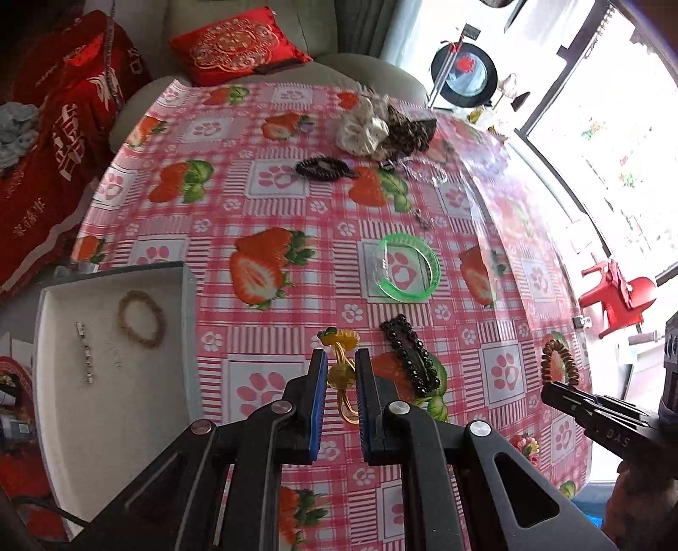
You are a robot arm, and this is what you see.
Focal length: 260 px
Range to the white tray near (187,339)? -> Somewhere near 17.2 centimetres.
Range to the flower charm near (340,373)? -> Somewhere near 12.7 centimetres.
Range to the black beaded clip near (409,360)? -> Somewhere near 22.5 centimetres.
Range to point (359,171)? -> Somewhere near 32.2 centimetres.
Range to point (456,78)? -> Somewhere near 124.3 centimetres.
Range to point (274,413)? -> Somewhere near 7.5 centimetres.
